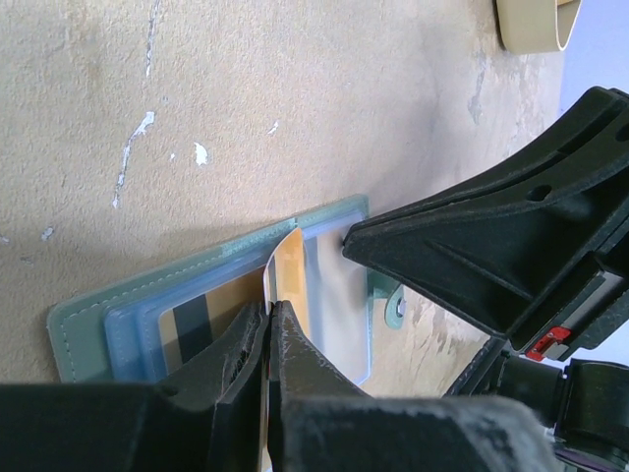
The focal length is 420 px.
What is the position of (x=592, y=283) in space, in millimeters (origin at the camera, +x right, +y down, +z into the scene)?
(101, 17, 159)

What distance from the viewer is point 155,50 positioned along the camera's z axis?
0.121 meters

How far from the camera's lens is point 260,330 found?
0.111m

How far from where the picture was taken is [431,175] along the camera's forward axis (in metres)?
0.290

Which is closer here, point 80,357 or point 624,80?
point 80,357

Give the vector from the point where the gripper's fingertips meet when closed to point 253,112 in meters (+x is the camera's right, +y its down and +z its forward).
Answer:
(-0.007, -0.072, 0.007)

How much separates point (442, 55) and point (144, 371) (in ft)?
0.844

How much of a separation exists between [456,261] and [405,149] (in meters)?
0.092

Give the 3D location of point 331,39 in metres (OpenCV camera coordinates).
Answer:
(0.007, -0.085, 0.185)

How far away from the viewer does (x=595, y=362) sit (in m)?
0.415

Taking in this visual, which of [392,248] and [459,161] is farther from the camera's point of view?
[459,161]

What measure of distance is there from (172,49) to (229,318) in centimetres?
9.3

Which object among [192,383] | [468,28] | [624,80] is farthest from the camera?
[624,80]

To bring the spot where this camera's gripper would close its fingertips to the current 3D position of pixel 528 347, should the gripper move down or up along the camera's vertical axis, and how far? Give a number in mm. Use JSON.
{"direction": "down", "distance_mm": 20}

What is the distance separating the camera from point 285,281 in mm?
174

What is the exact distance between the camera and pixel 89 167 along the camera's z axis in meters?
0.110

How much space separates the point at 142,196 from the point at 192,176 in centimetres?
1.9

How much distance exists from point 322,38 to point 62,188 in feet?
0.408

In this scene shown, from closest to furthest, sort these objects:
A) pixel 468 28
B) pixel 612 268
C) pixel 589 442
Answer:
1. pixel 612 268
2. pixel 468 28
3. pixel 589 442

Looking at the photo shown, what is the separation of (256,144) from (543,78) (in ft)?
1.587

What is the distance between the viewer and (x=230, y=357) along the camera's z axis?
91mm

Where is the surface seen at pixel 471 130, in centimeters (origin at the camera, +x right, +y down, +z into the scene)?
(12.2, -8.3, 33.8)

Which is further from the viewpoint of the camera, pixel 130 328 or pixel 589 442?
pixel 589 442

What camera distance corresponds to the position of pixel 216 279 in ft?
0.488

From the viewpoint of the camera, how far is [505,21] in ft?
1.125

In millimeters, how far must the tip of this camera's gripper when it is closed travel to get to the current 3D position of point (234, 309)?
18

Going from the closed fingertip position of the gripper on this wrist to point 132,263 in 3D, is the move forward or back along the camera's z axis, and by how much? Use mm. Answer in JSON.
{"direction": "back", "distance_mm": 24}
